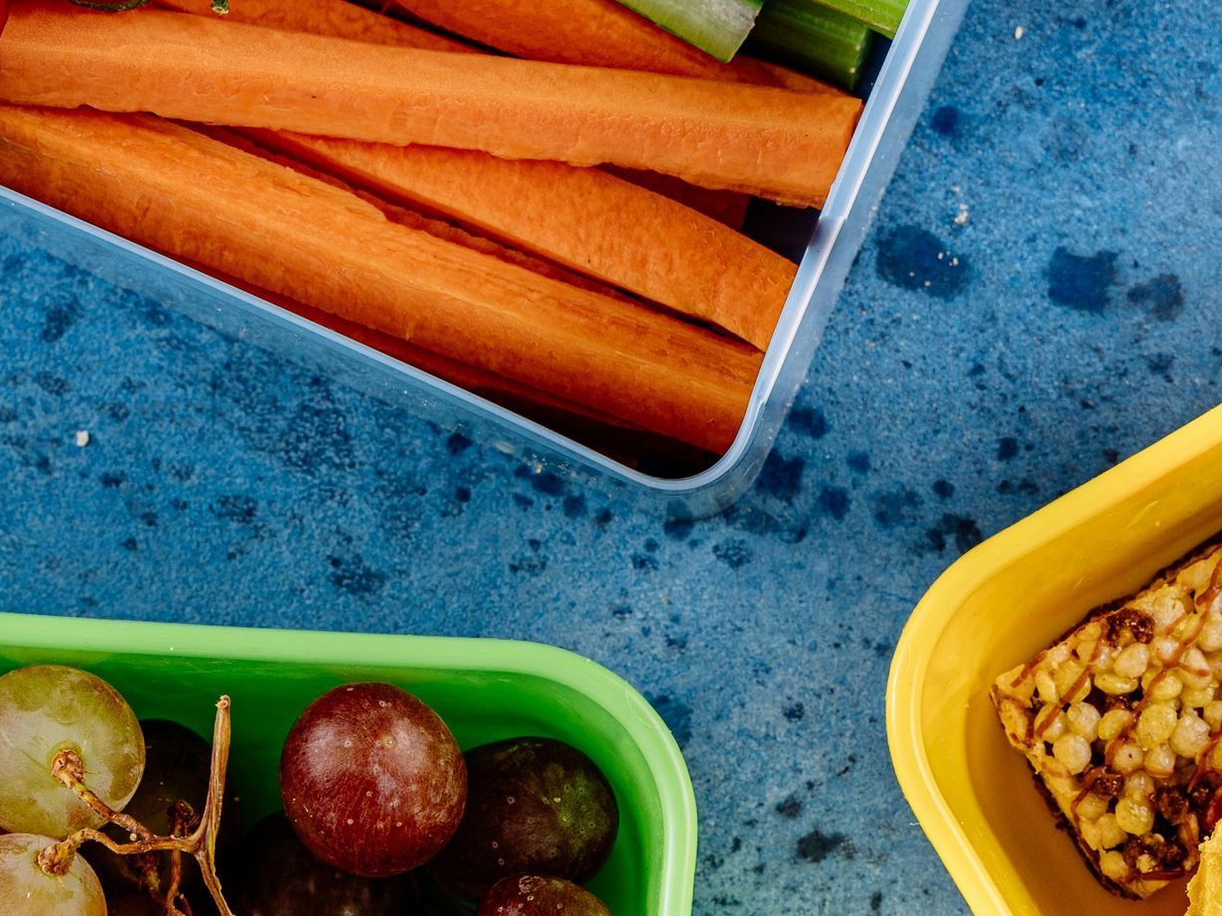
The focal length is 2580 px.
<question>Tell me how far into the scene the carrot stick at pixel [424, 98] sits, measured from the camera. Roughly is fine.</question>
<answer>roughly 275 mm</answer>
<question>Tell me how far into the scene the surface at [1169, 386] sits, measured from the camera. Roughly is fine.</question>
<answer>roughly 296 mm</answer>
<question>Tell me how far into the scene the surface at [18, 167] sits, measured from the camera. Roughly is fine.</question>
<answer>roughly 277 mm</answer>
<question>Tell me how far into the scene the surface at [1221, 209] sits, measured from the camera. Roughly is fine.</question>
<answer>roughly 295 mm</answer>
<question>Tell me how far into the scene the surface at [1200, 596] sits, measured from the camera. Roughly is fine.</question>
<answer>roughly 276 mm</answer>
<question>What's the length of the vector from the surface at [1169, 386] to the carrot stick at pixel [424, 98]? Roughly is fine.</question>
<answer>roughly 90 mm</answer>
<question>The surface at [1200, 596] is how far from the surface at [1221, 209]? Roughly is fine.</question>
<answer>roughly 49 mm</answer>
